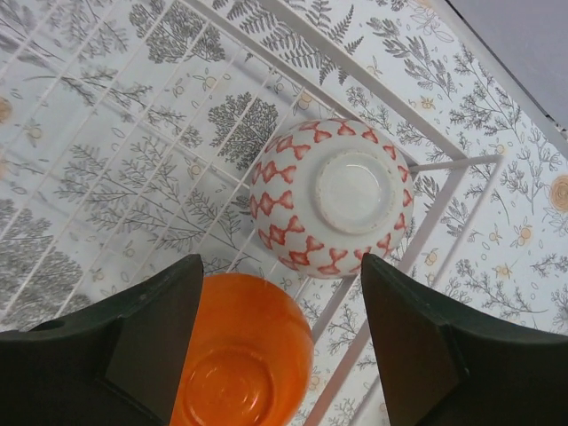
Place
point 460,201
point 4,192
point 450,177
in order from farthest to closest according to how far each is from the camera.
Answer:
point 460,201, point 4,192, point 450,177

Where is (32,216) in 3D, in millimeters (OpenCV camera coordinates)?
(-187, 0, 255)

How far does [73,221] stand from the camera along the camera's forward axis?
262 millimetres

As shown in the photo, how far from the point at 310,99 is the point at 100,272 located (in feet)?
0.727

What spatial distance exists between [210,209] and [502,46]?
33.9 centimetres

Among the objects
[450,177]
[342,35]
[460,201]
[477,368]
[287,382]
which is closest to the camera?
[477,368]

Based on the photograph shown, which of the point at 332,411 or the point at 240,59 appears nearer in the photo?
the point at 240,59

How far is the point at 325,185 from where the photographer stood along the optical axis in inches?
7.74

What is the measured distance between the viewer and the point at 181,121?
0.911ft

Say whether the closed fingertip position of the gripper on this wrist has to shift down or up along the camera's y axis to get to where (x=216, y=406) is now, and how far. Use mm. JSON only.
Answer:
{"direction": "down", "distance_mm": 85}

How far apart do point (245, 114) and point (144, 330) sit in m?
0.230

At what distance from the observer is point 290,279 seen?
0.305 m

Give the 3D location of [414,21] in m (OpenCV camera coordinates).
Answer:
(0.121, -0.182, 0.322)

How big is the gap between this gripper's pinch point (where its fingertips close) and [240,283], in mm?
92

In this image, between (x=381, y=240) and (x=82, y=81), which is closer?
(x=381, y=240)

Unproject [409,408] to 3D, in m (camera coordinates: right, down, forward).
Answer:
(0.034, 0.052, 0.093)

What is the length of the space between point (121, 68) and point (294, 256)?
0.643 feet

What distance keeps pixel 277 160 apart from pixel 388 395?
5.78 inches

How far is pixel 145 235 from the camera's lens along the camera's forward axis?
0.275 m

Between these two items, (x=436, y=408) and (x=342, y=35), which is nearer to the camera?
(x=436, y=408)

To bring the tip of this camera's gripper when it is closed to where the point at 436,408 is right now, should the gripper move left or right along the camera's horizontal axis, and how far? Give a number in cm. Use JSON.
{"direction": "right", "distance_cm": 3.5}

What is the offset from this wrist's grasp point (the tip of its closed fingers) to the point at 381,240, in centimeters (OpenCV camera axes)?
(6.1, -0.4, 6.4)

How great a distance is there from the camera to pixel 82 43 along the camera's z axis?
0.847 feet

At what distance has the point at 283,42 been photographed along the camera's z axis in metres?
0.294

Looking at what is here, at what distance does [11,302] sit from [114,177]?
0.118 meters

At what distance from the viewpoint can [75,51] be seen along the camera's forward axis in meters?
0.257

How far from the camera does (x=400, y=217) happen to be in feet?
0.707
